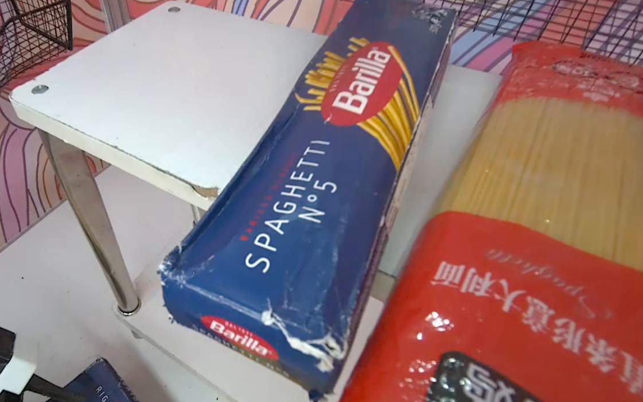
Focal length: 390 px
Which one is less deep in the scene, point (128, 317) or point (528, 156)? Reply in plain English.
The closer one is point (528, 156).
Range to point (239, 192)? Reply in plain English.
Around 15.6 cm.
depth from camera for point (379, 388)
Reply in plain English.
I'd estimate 11.3 cm.
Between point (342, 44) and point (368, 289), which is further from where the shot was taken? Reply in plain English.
Point (342, 44), by depth.
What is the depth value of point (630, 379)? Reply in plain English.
Depth: 12.9 cm.
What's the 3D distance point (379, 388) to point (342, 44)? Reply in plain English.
Roughly 18.9 cm.
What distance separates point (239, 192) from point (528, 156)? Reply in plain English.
Roughly 13.2 cm.
